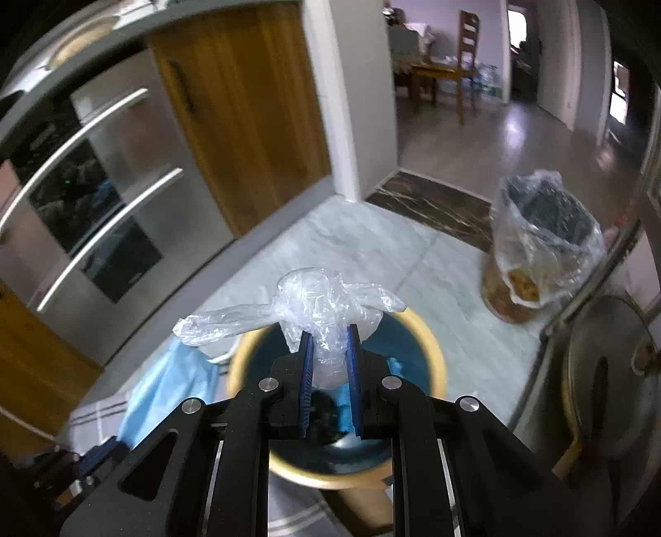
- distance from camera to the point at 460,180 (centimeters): 92
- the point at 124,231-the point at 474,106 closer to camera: point at 124,231
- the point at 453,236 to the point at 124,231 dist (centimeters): 91
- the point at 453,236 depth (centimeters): 73
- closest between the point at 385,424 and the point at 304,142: point at 385,424
